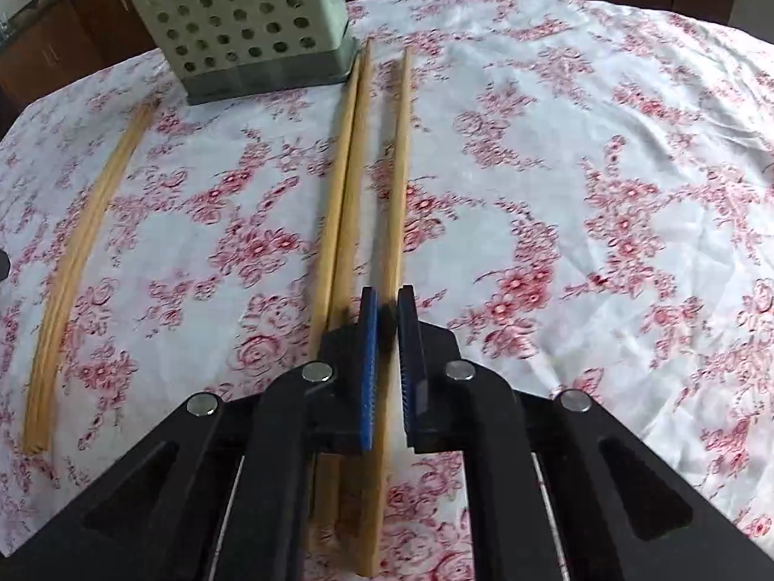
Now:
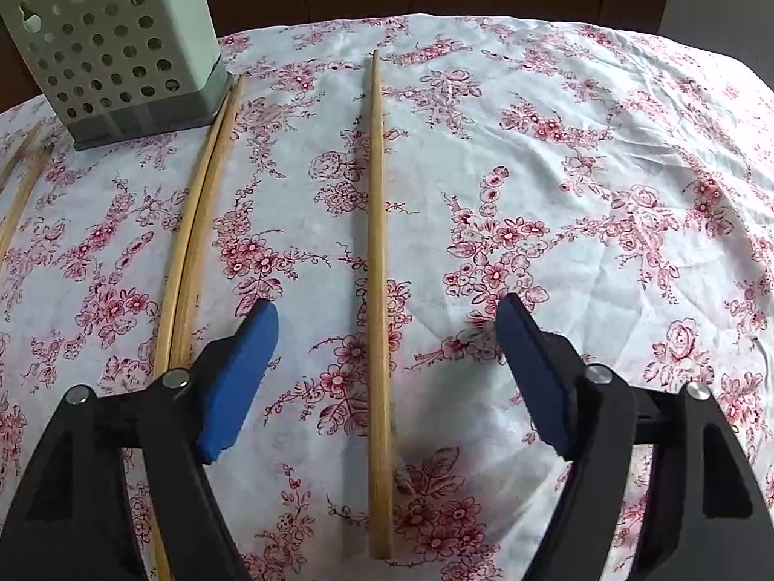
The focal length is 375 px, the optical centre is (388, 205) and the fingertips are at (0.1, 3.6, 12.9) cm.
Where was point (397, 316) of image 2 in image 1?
[549, 253]
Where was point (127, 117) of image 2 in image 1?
[254, 71]
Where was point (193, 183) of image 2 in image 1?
[341, 133]
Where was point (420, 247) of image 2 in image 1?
[561, 197]
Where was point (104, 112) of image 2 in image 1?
[229, 66]
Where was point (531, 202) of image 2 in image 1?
[646, 167]
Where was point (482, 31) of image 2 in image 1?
[584, 13]
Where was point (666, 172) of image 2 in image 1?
[748, 153]
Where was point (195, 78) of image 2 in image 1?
[332, 37]
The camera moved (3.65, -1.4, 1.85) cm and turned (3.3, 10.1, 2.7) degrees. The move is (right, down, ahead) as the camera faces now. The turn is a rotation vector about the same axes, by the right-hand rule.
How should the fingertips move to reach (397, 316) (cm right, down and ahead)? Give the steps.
In image 1: (549, 253)
Lens distortion: too large to triangulate
Depth ≈ 12.7 cm
Right of the camera = (x - centre x) * depth / focal length = (397 - 388) * 12.7 / 375 = 0.3 cm
Down from the camera = (y - centre y) * depth / focal length = (316 - 205) * 12.7 / 375 = 3.8 cm
From the fingertips = (right, down, depth) - fingertips = (0.3, 3.8, 12.7) - (0.1, 3.6, 12.9) = (0.2, 0.2, -0.2) cm
Between the fingers? yes
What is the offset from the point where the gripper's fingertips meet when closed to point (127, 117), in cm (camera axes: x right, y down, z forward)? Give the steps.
In image 1: (254, 71)
Lens distortion: too large to triangulate
Depth ≈ 19.3 cm
Right of the camera ≈ -16.8 cm
Down from the camera ≈ -5.7 cm
From the fingertips = (right, down, depth) - fingertips = (-16.8, -5.7, 19.3) - (0.1, 3.6, 12.9) = (-16.9, -9.3, 6.4) cm
Between the fingers? no
